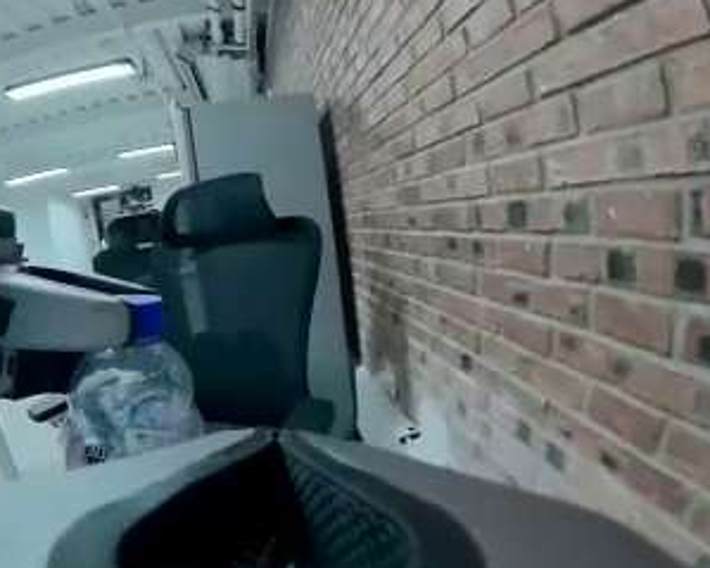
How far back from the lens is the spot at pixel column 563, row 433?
49 centimeters
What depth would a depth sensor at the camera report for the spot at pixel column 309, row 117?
129 centimeters
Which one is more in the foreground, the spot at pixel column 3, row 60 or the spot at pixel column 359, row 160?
The spot at pixel column 359, row 160
